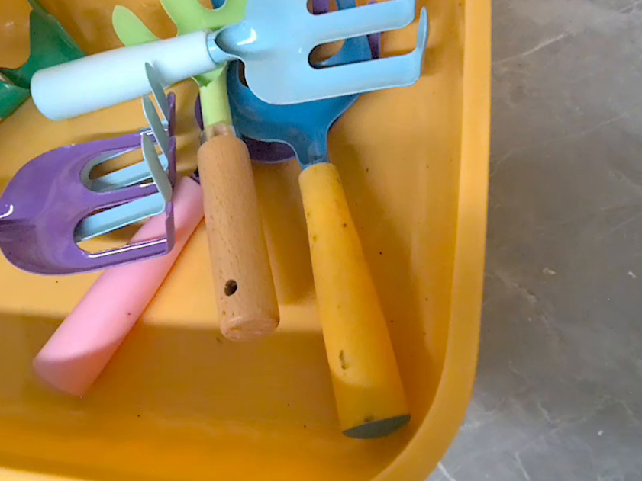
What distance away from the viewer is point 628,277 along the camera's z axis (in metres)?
0.199

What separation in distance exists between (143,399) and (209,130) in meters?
0.113

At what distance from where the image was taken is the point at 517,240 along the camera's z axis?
0.213 m

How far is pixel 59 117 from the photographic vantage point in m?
0.242

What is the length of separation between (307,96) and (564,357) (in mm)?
140

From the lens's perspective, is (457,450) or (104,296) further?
(104,296)

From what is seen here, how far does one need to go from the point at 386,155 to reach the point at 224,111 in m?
0.074

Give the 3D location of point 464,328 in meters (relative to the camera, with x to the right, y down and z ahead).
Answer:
(0.037, 0.022, 0.136)

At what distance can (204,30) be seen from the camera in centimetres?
23.1

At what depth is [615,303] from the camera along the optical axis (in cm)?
19.7

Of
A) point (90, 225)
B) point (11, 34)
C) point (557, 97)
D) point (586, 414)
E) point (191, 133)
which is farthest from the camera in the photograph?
point (11, 34)

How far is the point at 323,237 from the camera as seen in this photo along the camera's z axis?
19.2 cm

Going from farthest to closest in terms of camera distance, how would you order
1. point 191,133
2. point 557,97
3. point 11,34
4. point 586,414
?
point 11,34
point 191,133
point 557,97
point 586,414

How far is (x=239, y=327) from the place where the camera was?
186 millimetres

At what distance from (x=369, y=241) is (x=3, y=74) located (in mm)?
217

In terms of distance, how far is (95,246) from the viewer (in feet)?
0.726

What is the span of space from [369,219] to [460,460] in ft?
0.317

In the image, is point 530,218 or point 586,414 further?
point 530,218

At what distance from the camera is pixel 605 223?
20.7 centimetres

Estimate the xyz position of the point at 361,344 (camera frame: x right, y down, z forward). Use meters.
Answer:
(0.013, 0.032, 0.169)

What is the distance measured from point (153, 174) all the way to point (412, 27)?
0.135 m

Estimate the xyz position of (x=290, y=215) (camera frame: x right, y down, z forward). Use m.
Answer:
(-0.014, -0.010, 0.235)

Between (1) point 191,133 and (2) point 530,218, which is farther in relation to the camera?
(1) point 191,133
